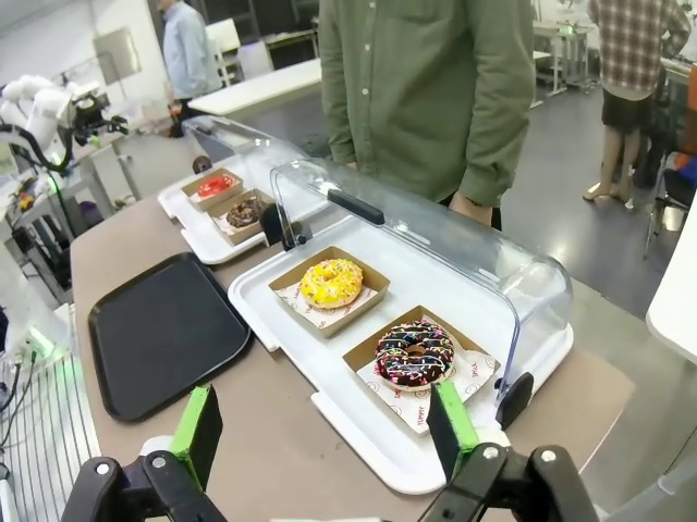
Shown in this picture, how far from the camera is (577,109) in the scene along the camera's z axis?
3179 millimetres

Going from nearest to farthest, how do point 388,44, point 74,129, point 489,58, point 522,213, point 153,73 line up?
point 489,58, point 388,44, point 74,129, point 522,213, point 153,73

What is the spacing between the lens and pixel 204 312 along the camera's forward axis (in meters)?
0.619

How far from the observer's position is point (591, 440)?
34.8 cm

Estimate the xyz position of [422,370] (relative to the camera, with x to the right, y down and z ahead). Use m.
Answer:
(0.080, 0.112, 0.421)

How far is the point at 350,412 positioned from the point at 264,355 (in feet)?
0.534

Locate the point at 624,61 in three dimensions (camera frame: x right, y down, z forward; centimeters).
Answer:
(129.8, -97.9, 134.6)

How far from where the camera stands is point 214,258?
693mm

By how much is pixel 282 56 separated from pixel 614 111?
412.8 cm

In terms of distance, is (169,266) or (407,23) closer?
(407,23)

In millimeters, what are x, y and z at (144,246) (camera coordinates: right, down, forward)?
(-474, -52, 830)

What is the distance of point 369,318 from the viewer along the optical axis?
54.6cm

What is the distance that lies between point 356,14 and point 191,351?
633mm

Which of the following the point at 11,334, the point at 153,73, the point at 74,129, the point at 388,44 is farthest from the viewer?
the point at 153,73

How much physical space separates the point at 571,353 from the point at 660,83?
183.8cm

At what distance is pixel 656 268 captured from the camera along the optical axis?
4.894 ft

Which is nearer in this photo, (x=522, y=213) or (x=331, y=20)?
(x=331, y=20)

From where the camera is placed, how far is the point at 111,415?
465 mm

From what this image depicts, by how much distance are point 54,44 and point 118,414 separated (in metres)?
5.214

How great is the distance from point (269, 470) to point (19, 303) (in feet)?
2.378

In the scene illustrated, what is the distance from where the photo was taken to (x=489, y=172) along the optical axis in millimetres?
602

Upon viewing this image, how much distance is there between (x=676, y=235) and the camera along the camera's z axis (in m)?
1.617

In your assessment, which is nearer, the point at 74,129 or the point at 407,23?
the point at 407,23
